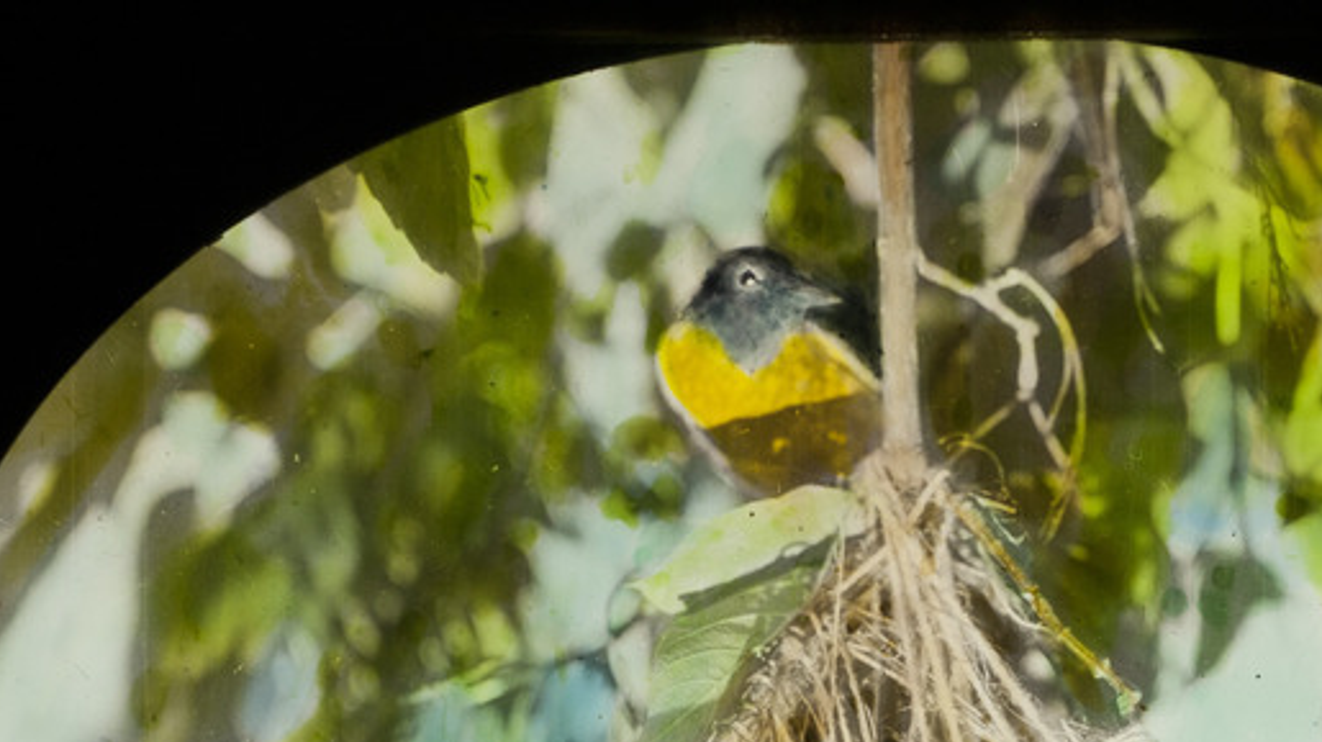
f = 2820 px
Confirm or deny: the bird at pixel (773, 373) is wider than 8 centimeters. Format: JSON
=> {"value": false}
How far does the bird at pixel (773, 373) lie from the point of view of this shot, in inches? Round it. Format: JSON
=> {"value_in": 22}
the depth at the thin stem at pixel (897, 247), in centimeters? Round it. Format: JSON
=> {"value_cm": 56}
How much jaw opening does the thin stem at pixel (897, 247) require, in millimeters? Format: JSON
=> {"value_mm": 7}
